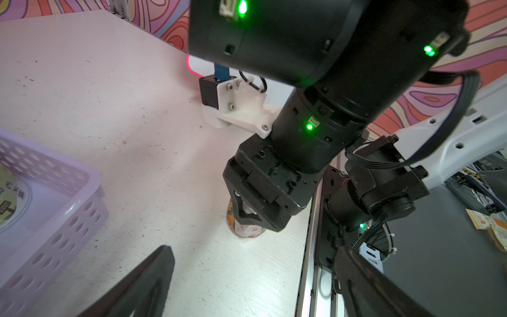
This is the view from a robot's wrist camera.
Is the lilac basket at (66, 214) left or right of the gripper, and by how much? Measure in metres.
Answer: left: 0.145 m
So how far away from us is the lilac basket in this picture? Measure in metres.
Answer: 0.136 m
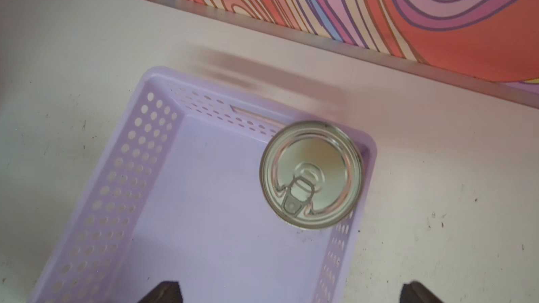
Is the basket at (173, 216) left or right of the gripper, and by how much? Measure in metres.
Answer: left: 0.157 m
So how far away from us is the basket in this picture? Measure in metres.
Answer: 0.288 m
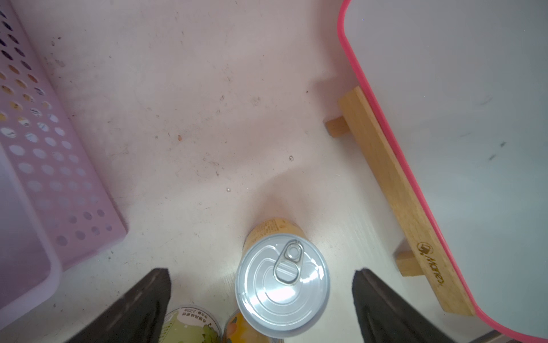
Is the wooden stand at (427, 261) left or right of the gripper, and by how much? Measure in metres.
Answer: right: 0.134 m
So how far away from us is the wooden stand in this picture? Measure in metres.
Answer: 0.160 m
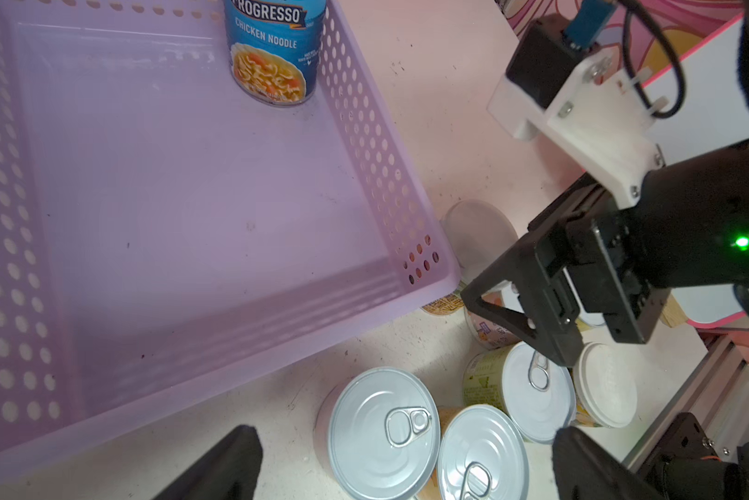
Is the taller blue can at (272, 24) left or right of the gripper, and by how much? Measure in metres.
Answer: left: 0.110 m
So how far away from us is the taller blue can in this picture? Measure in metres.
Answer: 0.257 m
